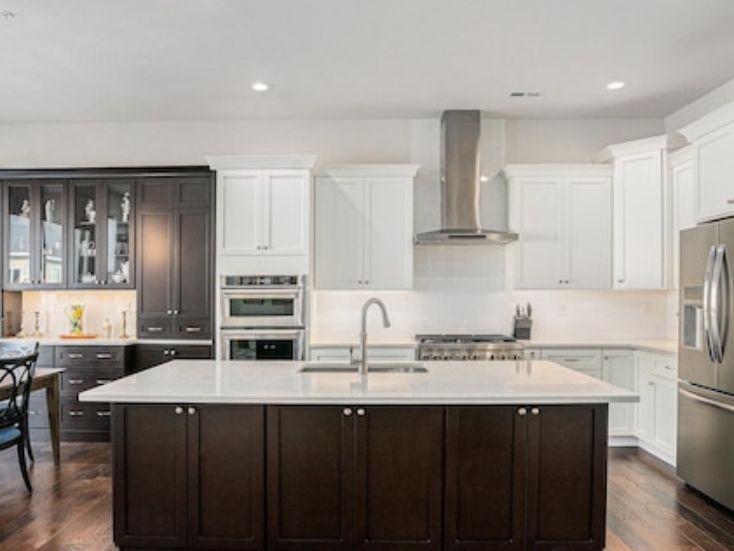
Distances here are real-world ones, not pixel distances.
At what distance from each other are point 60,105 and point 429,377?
4397 mm

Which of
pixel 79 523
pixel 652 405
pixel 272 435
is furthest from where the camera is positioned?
pixel 652 405

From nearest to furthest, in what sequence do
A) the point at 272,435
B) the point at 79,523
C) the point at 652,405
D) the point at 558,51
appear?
the point at 272,435, the point at 79,523, the point at 558,51, the point at 652,405

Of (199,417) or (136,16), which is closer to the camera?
(199,417)

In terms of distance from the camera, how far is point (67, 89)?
4771 millimetres

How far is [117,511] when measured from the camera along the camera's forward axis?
2.77 metres

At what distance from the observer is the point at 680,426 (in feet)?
13.7

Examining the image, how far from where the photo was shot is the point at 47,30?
12.0 ft

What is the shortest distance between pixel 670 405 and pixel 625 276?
4.06 feet

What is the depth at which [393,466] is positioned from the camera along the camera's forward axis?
2.78 metres

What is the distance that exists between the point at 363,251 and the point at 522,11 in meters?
2.54

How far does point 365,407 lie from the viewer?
2782 millimetres

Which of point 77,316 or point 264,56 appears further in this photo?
point 77,316

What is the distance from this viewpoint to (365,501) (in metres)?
2.78

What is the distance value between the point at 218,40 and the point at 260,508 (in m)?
3.01

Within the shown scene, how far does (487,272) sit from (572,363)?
1.21 meters

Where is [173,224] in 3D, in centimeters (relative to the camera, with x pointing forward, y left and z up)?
(532, 185, 49)

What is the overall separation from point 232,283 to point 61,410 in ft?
6.60

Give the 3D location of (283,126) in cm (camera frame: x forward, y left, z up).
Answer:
(573, 86, 152)

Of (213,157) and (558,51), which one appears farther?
(213,157)

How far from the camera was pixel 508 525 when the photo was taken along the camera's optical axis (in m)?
2.79

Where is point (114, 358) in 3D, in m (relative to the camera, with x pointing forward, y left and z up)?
(5.15, 2.35, -0.77)

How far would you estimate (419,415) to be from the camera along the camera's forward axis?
110 inches
